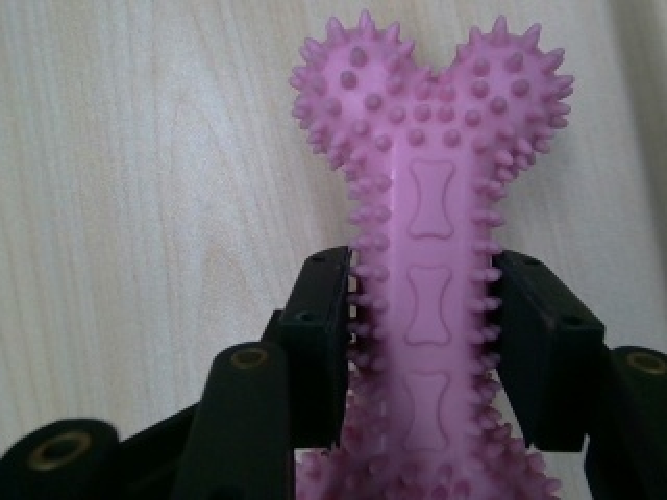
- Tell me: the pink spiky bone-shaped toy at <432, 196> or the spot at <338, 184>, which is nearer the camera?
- the pink spiky bone-shaped toy at <432, 196>
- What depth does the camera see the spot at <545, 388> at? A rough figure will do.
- 7 cm
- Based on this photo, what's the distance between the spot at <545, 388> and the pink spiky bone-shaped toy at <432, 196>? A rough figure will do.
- 3 cm
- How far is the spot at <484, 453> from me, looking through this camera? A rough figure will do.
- 7 cm
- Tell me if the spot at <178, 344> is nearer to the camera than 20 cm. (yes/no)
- yes
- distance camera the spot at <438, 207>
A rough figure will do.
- 7 cm
